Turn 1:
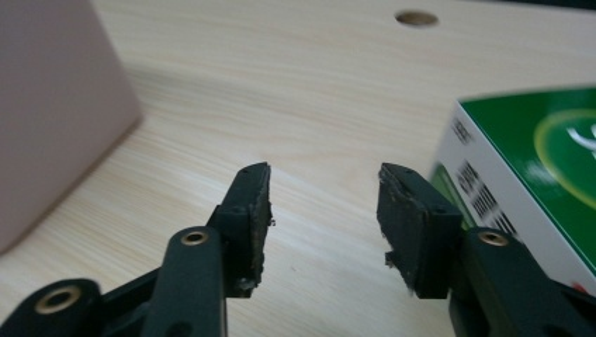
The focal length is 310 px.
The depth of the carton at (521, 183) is 0.092 m.
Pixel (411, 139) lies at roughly 0.215 m from the camera.
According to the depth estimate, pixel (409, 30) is 0.336 m from the camera.
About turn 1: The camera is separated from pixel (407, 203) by 0.080 m.
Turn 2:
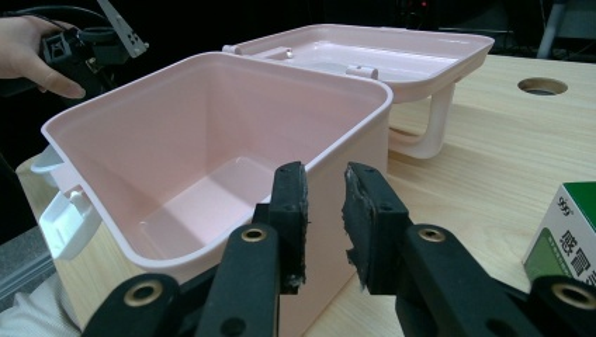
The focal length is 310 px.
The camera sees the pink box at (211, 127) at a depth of 0.327 m.
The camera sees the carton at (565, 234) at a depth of 0.158 m.
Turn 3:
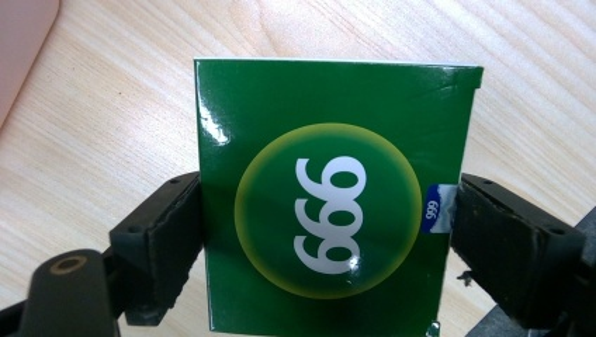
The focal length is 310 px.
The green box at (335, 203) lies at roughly 0.085 m from the camera.
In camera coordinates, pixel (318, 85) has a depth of 0.077 m.
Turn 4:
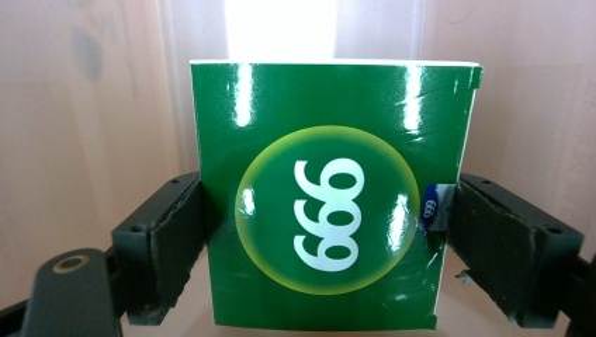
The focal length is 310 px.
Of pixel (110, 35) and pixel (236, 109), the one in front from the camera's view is pixel (236, 109).
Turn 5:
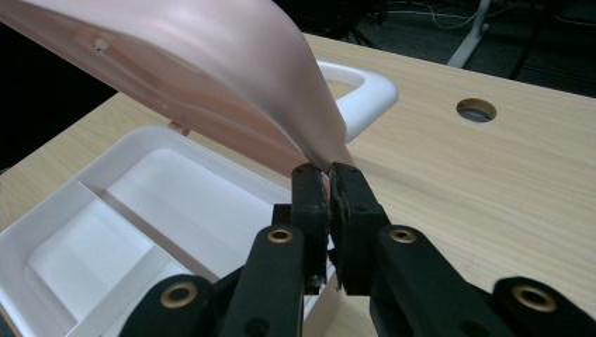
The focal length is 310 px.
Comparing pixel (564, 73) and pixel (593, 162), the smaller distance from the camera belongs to pixel (593, 162).
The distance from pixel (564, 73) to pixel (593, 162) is 1.302 m.
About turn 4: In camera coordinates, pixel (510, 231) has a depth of 0.068 m.
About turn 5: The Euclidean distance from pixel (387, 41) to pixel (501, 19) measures 0.606 m.
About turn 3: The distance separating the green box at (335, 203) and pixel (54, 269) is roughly 0.064 m.
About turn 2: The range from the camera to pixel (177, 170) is 0.318 m.
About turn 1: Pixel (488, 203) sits 0.107 m from the camera.
